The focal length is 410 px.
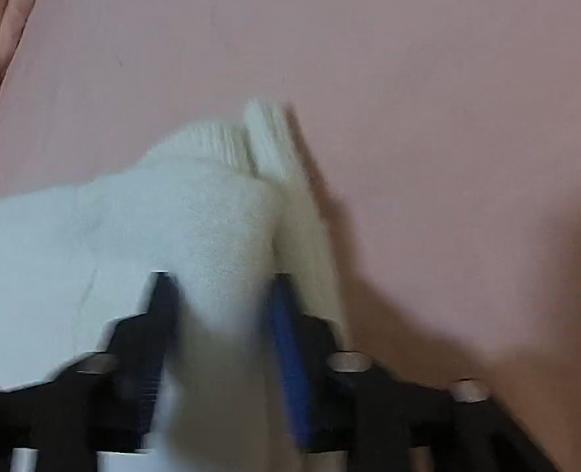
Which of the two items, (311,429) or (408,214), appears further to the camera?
(408,214)

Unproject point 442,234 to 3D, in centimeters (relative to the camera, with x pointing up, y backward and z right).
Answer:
(-0.1, -13.6, 5.4)

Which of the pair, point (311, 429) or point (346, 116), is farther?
point (346, 116)

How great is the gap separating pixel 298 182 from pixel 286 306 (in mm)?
63

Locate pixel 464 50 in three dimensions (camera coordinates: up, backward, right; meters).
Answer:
(0.069, -0.138, 0.072)

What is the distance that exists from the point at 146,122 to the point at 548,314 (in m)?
0.266

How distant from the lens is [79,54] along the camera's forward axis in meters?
0.406

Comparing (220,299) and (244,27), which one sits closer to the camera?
(220,299)

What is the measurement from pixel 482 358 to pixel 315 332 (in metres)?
0.066

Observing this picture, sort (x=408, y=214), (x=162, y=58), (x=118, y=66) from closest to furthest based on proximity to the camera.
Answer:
(x=408, y=214)
(x=162, y=58)
(x=118, y=66)

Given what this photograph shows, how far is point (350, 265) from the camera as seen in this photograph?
0.155 metres

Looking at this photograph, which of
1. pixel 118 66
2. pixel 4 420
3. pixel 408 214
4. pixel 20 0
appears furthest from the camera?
pixel 20 0

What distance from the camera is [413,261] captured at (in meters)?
0.141

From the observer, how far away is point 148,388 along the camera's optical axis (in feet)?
0.247

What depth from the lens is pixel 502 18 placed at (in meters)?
0.128

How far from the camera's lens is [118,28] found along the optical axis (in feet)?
1.131

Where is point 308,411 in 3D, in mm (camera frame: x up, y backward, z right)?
(-34, -73, 5)

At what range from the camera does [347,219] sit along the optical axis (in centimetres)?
16.0

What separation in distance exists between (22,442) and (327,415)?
0.062m

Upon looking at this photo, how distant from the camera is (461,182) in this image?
0.440 feet

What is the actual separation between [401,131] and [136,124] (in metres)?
0.206

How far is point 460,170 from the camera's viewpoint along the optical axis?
13.5 centimetres

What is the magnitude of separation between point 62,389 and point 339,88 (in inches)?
6.24
